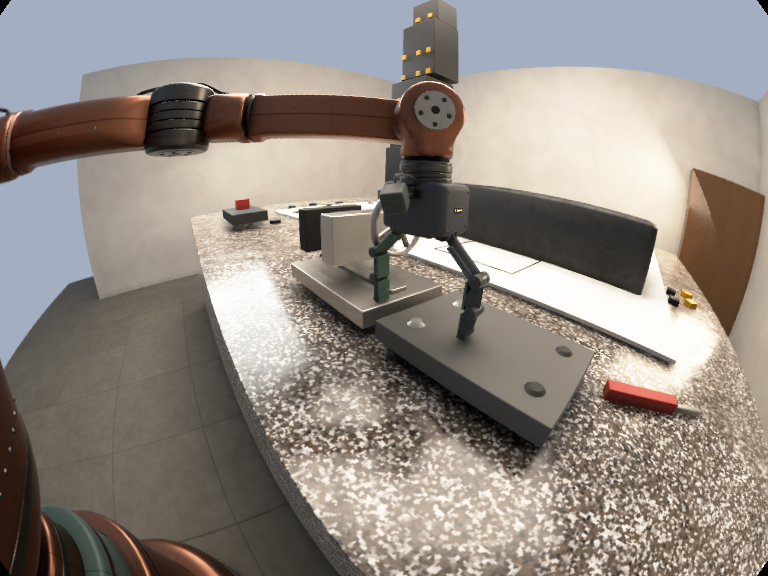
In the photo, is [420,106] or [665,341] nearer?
[420,106]

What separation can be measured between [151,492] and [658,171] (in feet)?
12.85

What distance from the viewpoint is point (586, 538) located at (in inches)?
5.05

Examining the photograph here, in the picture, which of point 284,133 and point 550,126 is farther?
point 550,126

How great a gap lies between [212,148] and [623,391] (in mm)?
3348

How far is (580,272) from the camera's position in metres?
0.73

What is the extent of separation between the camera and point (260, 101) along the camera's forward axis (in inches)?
11.79

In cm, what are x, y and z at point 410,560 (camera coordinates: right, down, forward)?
(2.0, 20.3, 14.1)

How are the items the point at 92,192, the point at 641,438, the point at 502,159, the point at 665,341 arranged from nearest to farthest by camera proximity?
1. the point at 641,438
2. the point at 665,341
3. the point at 92,192
4. the point at 502,159

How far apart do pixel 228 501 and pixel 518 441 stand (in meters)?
0.99

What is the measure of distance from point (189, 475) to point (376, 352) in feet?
3.31

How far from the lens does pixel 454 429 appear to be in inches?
10.63

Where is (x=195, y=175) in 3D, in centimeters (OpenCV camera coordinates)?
(-194.3, -116.0, 232.0)

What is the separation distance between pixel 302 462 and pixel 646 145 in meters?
3.17

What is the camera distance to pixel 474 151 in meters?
3.10

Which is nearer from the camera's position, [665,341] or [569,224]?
[665,341]

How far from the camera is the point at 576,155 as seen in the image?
85.36 inches

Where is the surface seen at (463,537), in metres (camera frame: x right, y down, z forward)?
(0.063, 0.198, 0.157)

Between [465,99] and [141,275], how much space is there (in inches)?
169.36

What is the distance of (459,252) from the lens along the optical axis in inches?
12.36

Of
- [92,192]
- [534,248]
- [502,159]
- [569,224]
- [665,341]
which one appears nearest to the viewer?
[665,341]

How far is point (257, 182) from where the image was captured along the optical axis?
2.79 metres

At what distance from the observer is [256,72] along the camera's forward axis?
7.418ft
